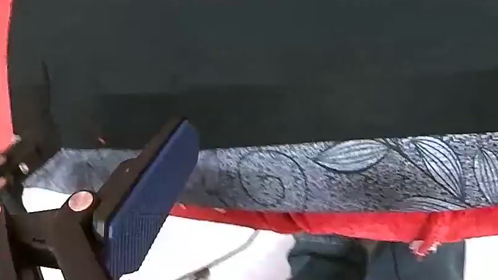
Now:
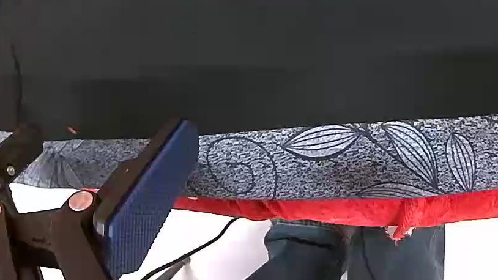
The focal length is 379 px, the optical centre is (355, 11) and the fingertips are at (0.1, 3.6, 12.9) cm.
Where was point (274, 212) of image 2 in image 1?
[300, 225]
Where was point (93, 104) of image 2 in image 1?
[118, 113]
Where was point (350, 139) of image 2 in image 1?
[380, 153]
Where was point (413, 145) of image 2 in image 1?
[442, 160]
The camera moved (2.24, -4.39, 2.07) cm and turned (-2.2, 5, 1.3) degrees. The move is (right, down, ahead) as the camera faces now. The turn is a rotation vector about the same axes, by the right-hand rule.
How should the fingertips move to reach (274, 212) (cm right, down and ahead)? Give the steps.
In image 1: (300, 225)
Lens distortion: too large to triangulate
Estimated depth ≈ 28.3 cm
Right of the camera ≈ -6.9 cm
Down from the camera ≈ 17.0 cm
From the fingertips = (right, down, depth) - fingertips = (-6.9, 17.0, 28.3) - (0.1, 3.6, 12.9) = (-7.0, 13.4, 15.4) cm
Would the fingertips close on that exact spot? no
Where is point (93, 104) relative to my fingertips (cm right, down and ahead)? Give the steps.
In image 1: (118, 113)
Lens distortion: too large to triangulate
Estimated depth ≈ 23.7 cm
Right of the camera ≈ -20.5 cm
Down from the camera ≈ 7.2 cm
From the fingertips = (right, down, depth) - fingertips = (-20.5, 7.2, 23.7) - (0.1, 3.6, 12.9) = (-20.6, 3.6, 10.8) cm
Would the fingertips close on that exact spot? no
